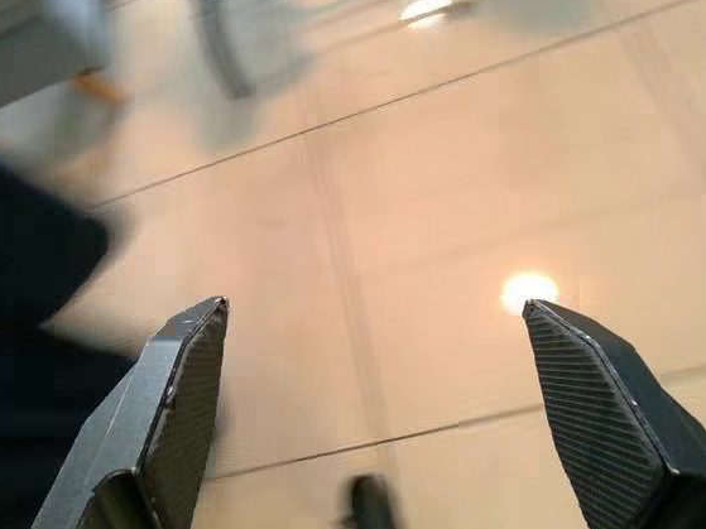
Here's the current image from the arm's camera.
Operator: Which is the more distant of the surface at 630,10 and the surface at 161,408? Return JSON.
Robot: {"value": "surface at 630,10"}
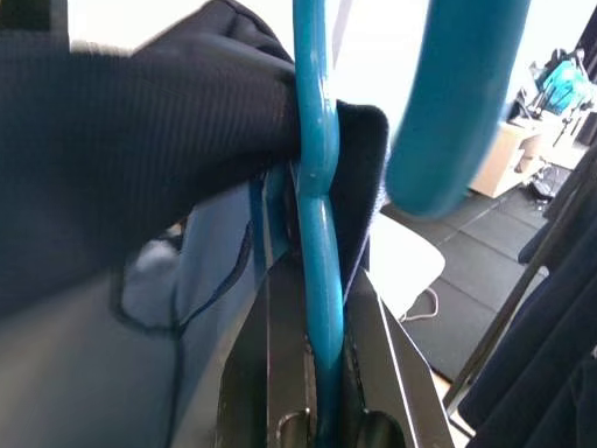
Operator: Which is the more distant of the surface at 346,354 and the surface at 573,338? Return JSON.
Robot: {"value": "surface at 573,338"}
